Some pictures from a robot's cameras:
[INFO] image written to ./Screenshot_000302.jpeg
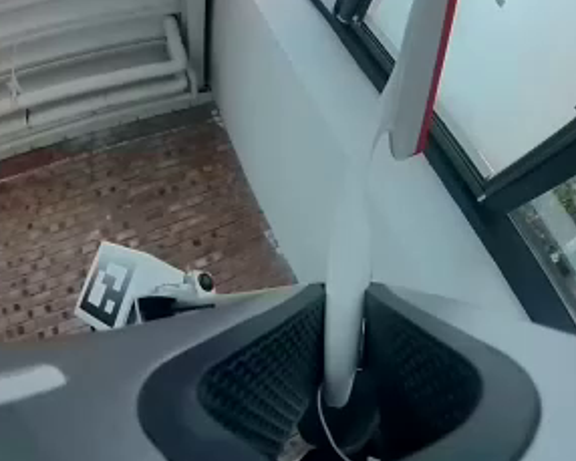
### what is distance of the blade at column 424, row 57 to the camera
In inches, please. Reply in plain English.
Measured from the camera, the blade at column 424, row 57 is 3.6 inches away.

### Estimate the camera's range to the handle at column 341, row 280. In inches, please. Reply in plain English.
Looking through the camera, the handle at column 341, row 280 is about 4.3 inches away.

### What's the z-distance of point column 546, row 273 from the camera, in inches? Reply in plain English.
The camera sees point column 546, row 273 at a depth of 27.7 inches.

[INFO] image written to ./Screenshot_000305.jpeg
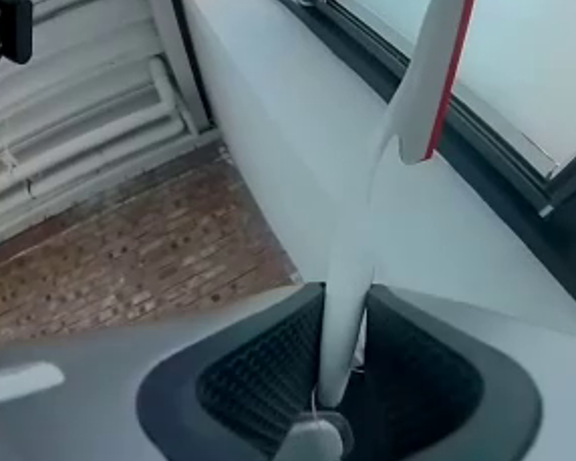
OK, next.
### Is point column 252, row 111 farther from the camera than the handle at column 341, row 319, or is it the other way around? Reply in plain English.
Of point column 252, row 111 and the handle at column 341, row 319, the more remote from the camera is point column 252, row 111.

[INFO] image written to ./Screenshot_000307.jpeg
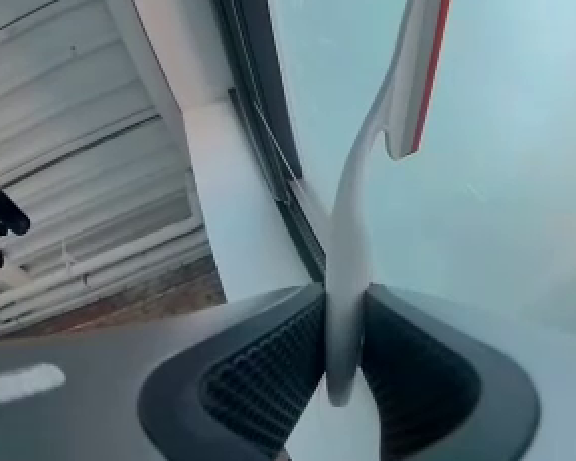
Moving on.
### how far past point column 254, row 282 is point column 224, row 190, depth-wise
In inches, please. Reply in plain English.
The offset in depth of point column 224, row 190 relative to point column 254, row 282 is 6.0 inches.

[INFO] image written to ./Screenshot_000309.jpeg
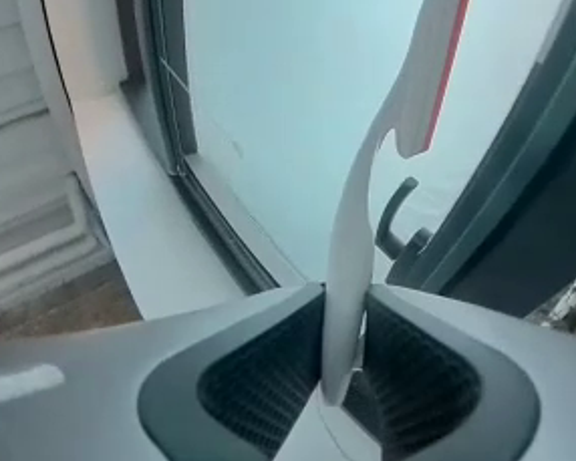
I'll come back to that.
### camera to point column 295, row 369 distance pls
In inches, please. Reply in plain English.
Measured from the camera, point column 295, row 369 is 4.0 inches away.

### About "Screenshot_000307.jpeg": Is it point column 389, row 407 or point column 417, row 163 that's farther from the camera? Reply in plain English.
Between point column 389, row 407 and point column 417, row 163, the more distant from the lens is point column 417, row 163.

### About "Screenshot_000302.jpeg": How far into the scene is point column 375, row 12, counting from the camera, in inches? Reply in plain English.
The distance from the camera to point column 375, row 12 is 32.2 inches.

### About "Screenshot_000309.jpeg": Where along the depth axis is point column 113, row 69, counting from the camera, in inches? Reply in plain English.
Point column 113, row 69 sits 44.7 inches from the camera.

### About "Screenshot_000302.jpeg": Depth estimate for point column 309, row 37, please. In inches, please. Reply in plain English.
The range from the camera to point column 309, row 37 is 34.3 inches.

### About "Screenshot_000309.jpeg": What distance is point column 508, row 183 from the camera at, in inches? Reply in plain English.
The picture puts point column 508, row 183 at a depth of 6.7 inches.

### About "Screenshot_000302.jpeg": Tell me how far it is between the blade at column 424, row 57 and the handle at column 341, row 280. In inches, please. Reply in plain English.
A straight line from the blade at column 424, row 57 to the handle at column 341, row 280 would be 3.5 inches long.

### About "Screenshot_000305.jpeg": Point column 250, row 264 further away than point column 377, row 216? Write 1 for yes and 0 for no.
1

